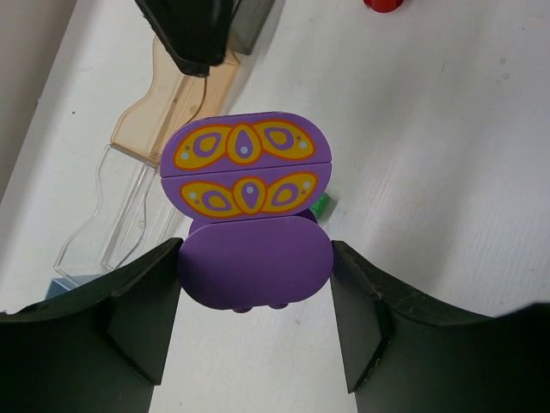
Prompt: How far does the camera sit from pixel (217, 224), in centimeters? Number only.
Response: 12.9

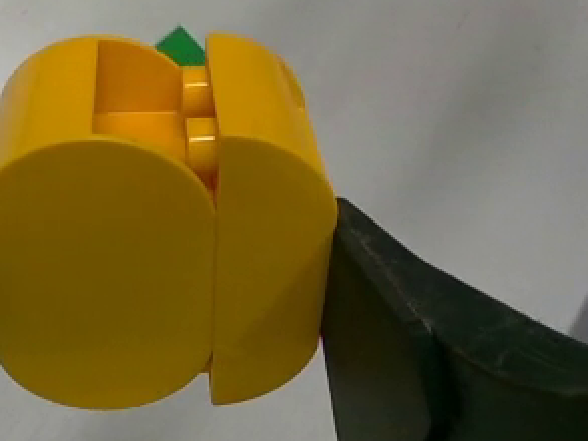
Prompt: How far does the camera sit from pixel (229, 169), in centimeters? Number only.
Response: 11.7

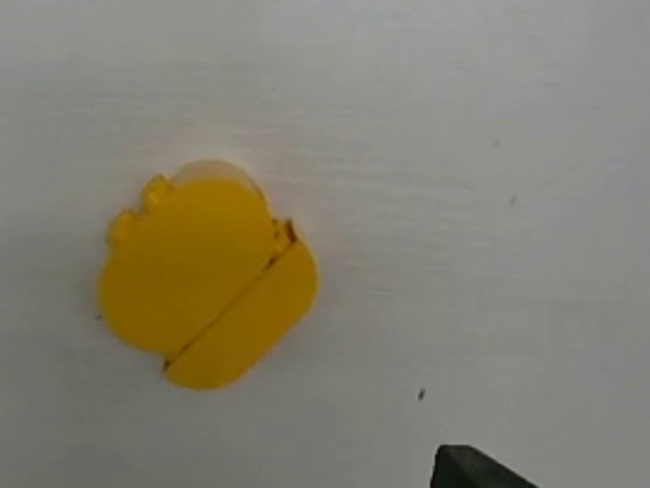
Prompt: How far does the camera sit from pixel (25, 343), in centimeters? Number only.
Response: 32.5

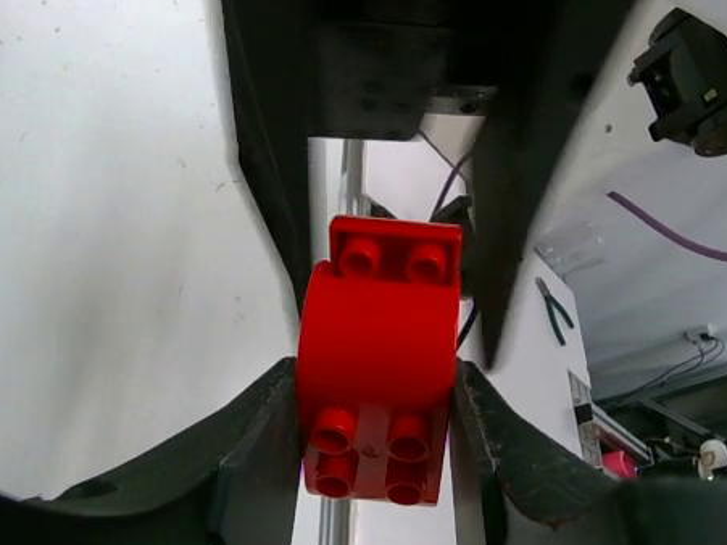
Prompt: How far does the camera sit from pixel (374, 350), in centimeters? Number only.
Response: 12.7

